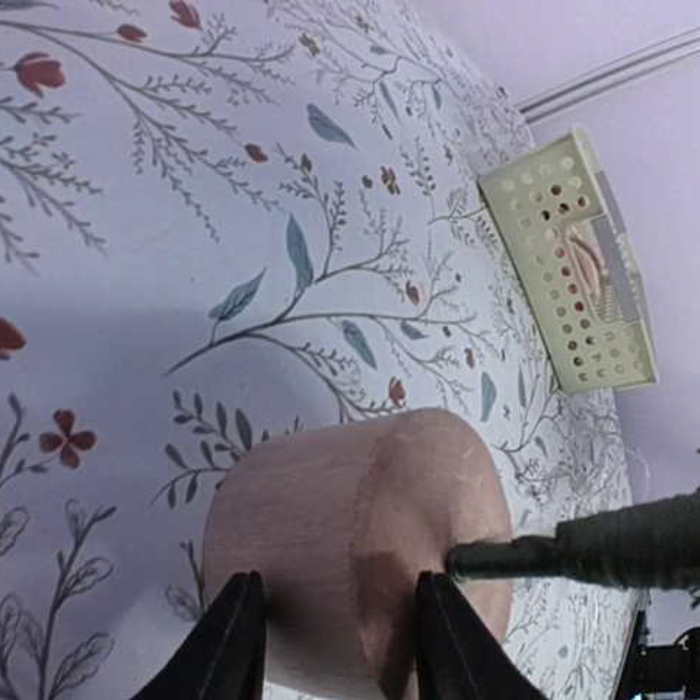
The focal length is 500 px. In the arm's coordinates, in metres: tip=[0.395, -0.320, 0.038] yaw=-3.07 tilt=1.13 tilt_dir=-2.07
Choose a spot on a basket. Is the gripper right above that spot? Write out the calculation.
Basket: pixel (551, 203)
Where the gripper would land: (340, 594)
Offset right in the image: about 0.209 m
Offset up in the image: about 0.231 m
Image right, in the arm's axes = (cos(yaw), sin(yaw)) = (cos(-3.07), sin(-3.07)) = (-0.997, -0.072)
Image up, in the arm's axes = (-sin(yaw), cos(yaw)) = (0.072, -0.997)
Move = offset right * image right + offset up * image up = 0.209 * (-0.997, -0.072) + 0.231 * (0.072, -0.997) = (-0.192, -0.245) m
Goal = tip + move = (0.395, -0.320) + (-0.192, -0.245) = (0.203, -0.565) m
Distance to move = sqrt((-0.192)^2 + (-0.245)^2) = 0.311 m
Lined up (within 0.02 m)? 0.311 >= 0.02, so no
